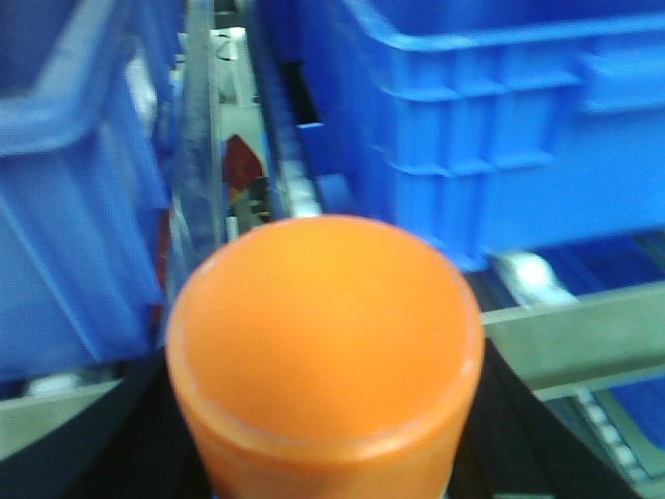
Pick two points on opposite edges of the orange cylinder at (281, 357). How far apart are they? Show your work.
Real size ≈ 4.7 cm
Edges: (166, 357), (482, 357)
Size in the image = 482 - 166 = 316 px
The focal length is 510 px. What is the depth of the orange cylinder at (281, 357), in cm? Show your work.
Distance from the camera = focal length × real size / size in the image = 510 × 4.7 / 316 = 7.6 cm
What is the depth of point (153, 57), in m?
0.44
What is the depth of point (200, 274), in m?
0.09
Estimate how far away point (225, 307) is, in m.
0.08
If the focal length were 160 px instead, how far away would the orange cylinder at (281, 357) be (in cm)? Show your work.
Distance from the camera = focal length × real size / size in the image = 160 × 4.7 / 316 = 2.4 cm
